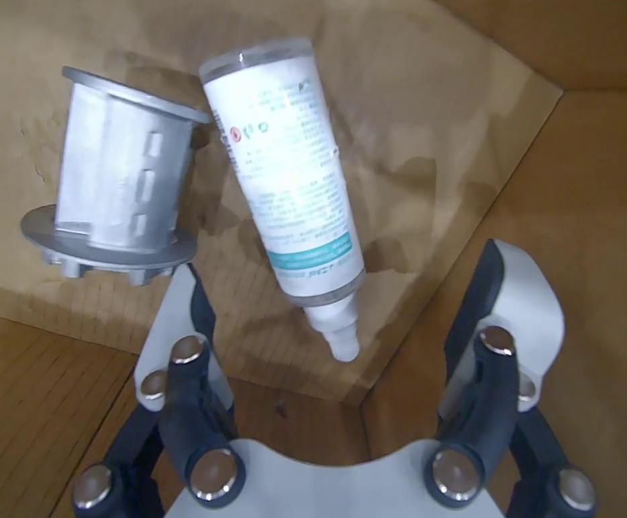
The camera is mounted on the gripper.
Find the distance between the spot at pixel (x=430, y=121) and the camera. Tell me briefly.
13.6 cm, roughly.
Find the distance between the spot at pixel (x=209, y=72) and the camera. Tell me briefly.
10.1 cm, roughly.
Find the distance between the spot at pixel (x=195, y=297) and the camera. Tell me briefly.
10.9 cm, roughly.
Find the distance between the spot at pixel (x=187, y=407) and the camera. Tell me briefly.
7.8 cm, roughly.
